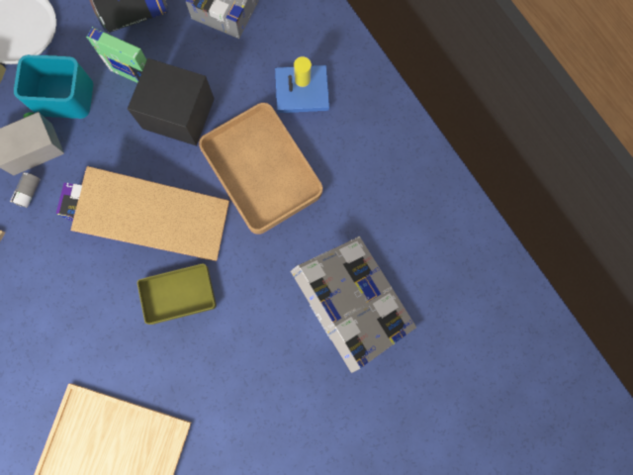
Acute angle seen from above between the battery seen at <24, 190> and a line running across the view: 71 deg
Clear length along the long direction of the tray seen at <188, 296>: 10.4 centimeters
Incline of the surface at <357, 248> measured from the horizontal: 38 deg
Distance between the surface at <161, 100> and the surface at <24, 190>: 26.0 centimeters
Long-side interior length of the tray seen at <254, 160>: 17.4 centimeters
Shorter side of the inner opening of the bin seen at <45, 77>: 6.4 centimeters
